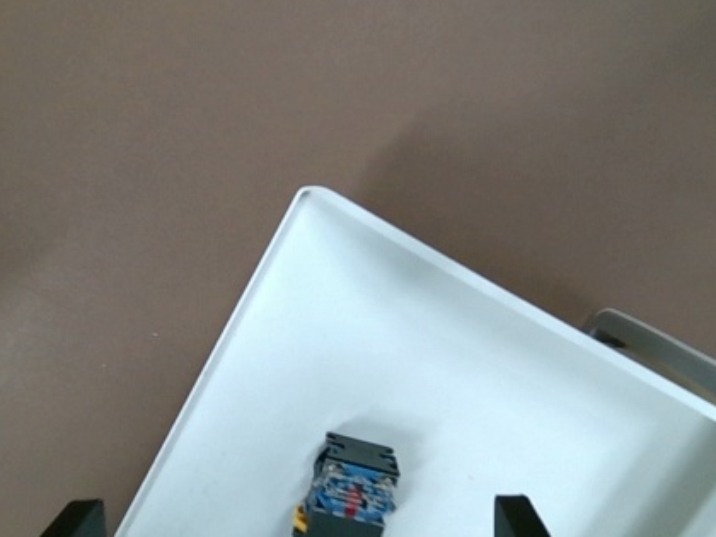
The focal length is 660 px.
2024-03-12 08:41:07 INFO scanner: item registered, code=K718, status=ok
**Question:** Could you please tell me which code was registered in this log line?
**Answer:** The registered code is K718.

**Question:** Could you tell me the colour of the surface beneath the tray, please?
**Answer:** The surface is brown.

**Question:** What distance is the spot at pixel (265,483) from the camera at? Give it in centimeters. Reply in plain English.
**Answer:** The depth is 30.5 centimetres.

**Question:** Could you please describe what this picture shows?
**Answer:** A white tray with raised edges sits on a brown surface, holding a small dark object with blue, red and yellow parts, while dark gripper tips show at the bottom edge.

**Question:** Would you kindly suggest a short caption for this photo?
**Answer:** Small multicoloured part in a tray

**Question:** Report the depth value at the drawer tray at (476,369). Give it in centimeters. Reply in plain English.
**Answer:** Somewhere near 29.9 centimetres.

**Question:** How much extra distance from the camera does the spot at pixel (346,34) have compared with the point at (350,512)? Give it in centimeters. Reply in plain English.
**Answer:** Around 7.2 centimetres, I think.

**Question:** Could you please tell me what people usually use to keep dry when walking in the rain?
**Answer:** People usually use an umbrella to keep dry in the rain.

